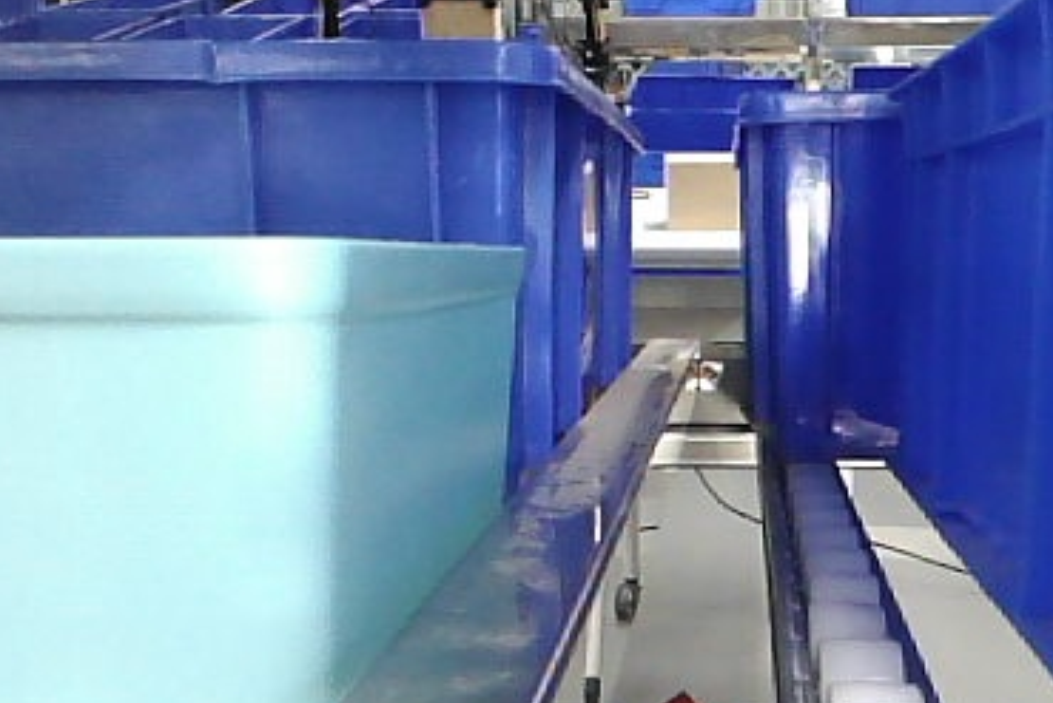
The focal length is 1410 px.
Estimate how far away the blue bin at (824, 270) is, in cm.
68.9
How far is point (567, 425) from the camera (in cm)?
64.3
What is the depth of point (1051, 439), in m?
0.357
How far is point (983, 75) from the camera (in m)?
0.445
